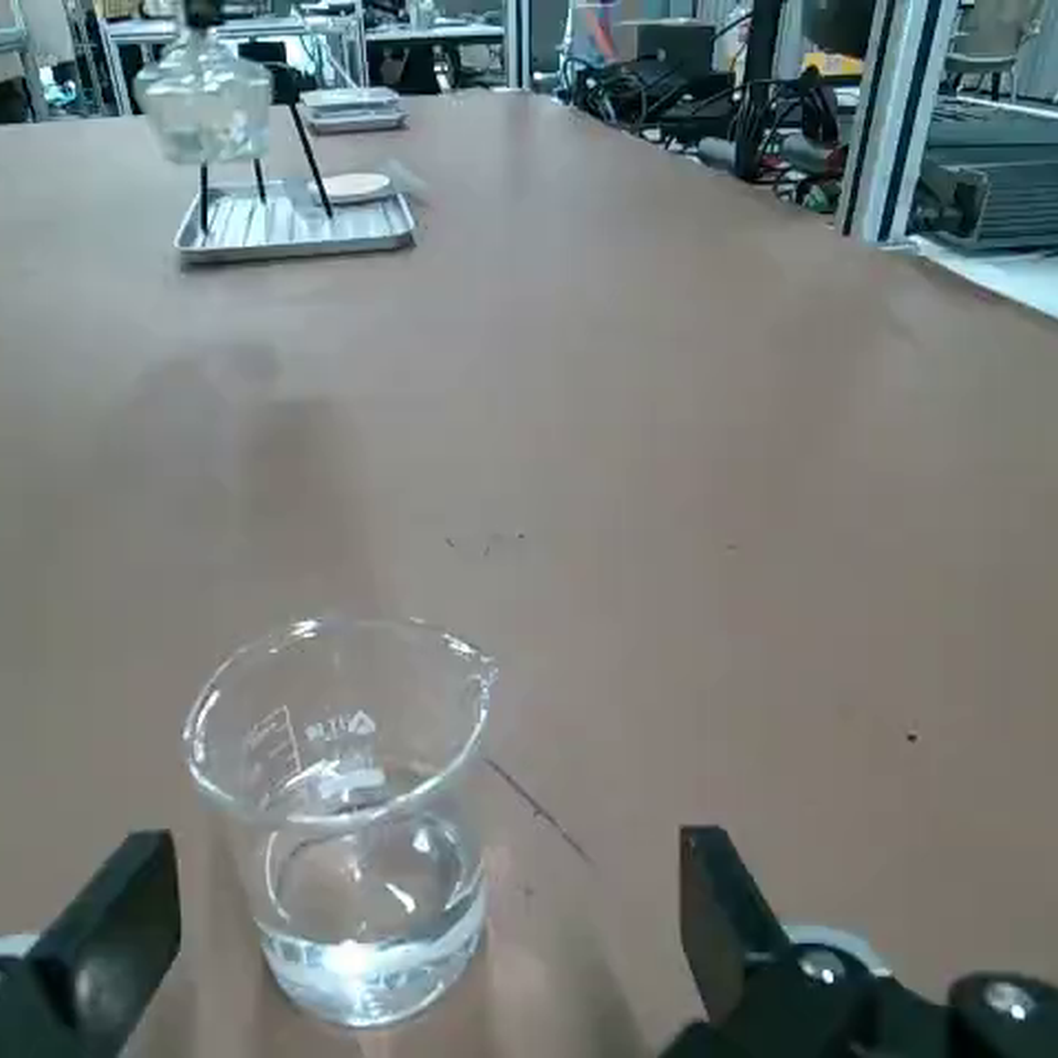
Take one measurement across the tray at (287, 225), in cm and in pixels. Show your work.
Real size: about 20.4 cm
Opposite edges: (180, 226), (409, 211)
Size in the image = sqrt((409 - 180)^2 + (226 - 211)^2) = 229 px
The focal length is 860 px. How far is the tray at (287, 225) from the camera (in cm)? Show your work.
Depth = focal length * real size / size in the image = 860 * 20.4 / 229 = 76.6 cm
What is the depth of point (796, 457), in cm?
39.1
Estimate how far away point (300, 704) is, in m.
0.198
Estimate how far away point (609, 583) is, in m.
0.316
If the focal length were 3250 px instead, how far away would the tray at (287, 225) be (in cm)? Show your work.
Depth = focal length * real size / size in the image = 3250 * 20.4 / 229 = 289.5 cm
